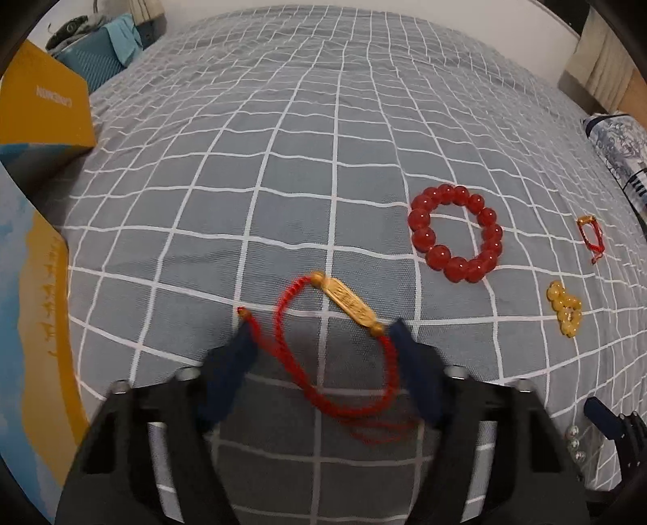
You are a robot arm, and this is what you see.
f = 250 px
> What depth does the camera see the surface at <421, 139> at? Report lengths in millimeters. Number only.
197
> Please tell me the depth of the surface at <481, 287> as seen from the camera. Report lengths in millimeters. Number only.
125
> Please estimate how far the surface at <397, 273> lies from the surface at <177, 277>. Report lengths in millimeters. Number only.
118
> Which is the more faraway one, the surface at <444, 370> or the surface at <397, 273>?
surface at <397, 273>
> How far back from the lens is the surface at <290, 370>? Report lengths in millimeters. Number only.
104
